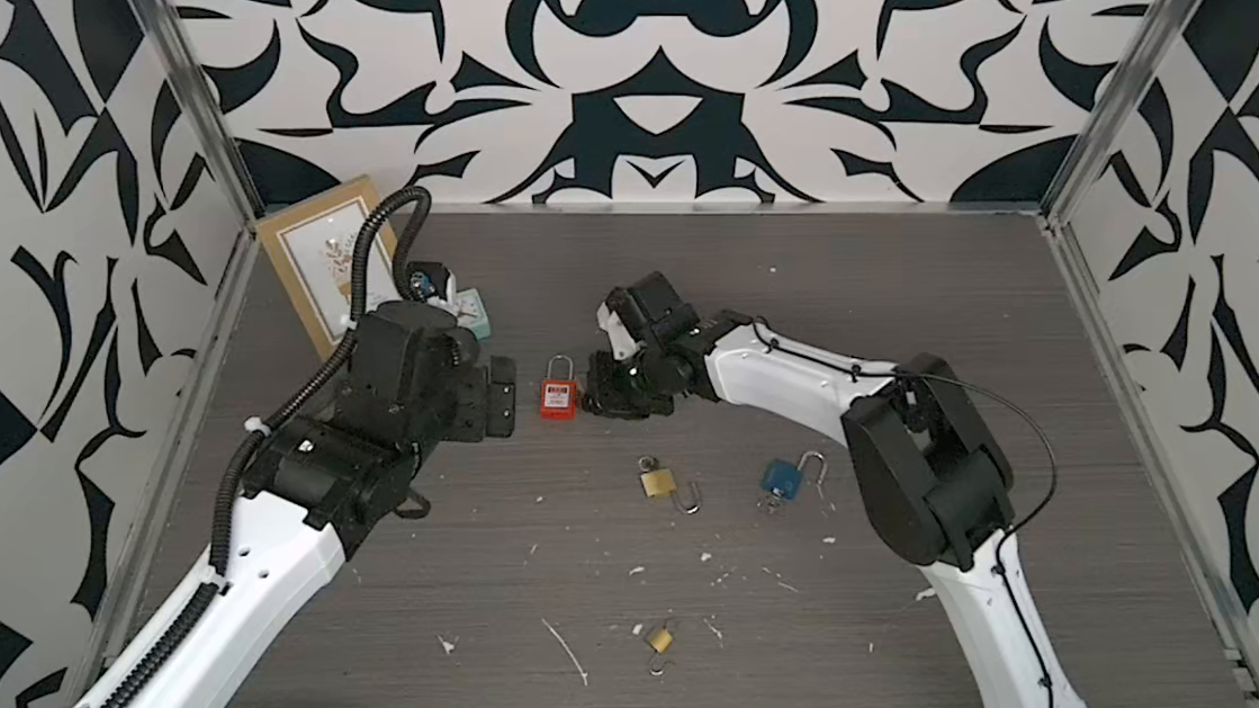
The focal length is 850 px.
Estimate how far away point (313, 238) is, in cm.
102.3
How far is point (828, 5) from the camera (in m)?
1.042
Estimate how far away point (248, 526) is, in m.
0.494
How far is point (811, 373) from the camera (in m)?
0.674
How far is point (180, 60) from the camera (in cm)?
105.5
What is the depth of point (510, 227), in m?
1.266
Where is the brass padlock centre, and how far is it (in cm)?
(657, 484), 96.2 cm
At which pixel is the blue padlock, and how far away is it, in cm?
(783, 477), 96.4 cm
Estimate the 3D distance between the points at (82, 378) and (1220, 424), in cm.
125.6
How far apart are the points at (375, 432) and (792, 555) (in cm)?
52.8
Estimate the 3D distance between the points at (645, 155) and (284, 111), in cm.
50.0
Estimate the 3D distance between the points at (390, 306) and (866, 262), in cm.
81.2
